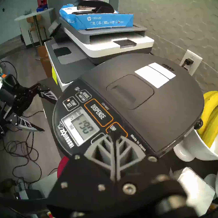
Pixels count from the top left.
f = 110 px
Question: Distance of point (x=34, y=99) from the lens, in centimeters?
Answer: 170.4

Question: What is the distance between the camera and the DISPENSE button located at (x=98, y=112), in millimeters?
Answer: 139

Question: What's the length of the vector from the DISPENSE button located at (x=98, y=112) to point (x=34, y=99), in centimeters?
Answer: 200.1

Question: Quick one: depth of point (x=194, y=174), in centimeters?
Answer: 29.8

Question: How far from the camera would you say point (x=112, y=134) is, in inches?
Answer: 4.5

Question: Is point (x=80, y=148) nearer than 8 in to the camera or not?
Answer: Yes.

